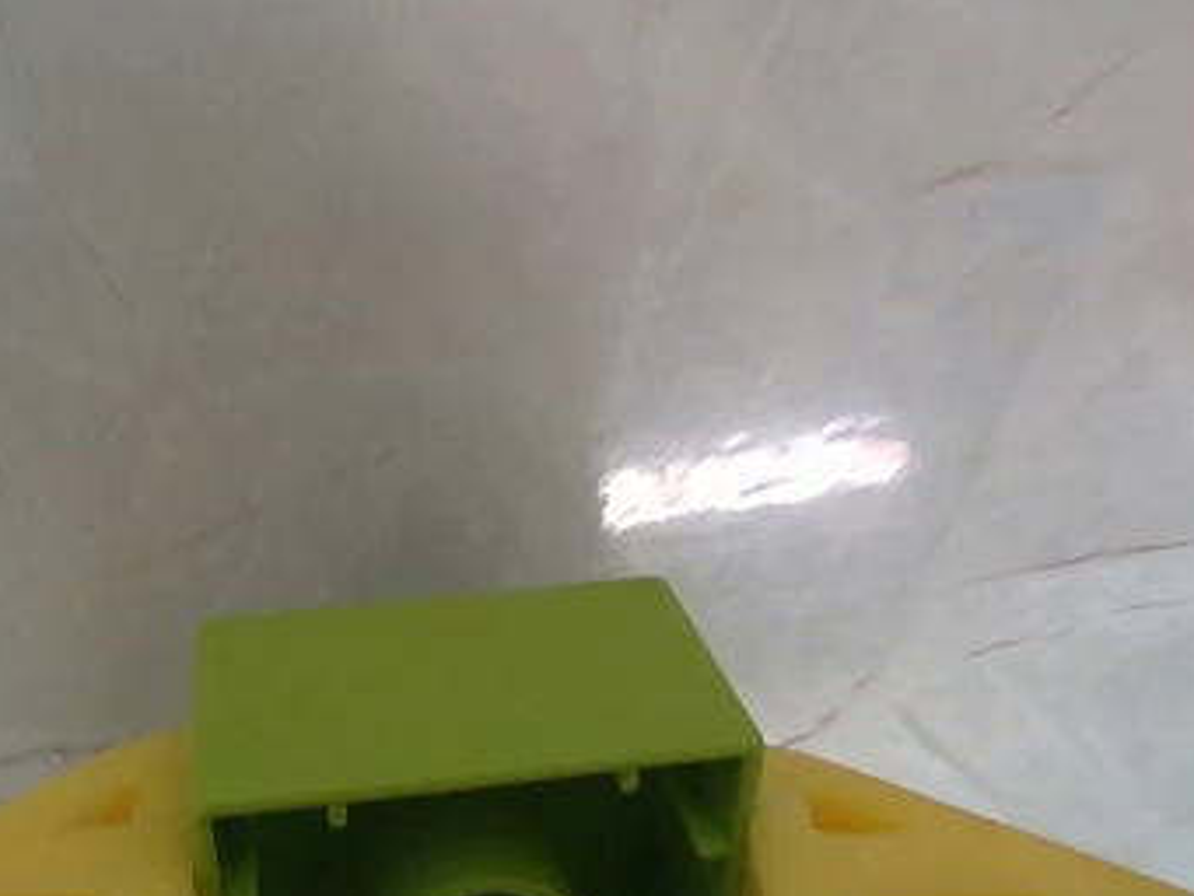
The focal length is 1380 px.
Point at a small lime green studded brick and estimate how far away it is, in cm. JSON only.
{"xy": [474, 806], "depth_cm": 8.0}
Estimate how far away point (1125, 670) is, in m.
0.132
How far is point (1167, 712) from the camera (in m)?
0.134
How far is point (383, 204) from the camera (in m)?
0.107
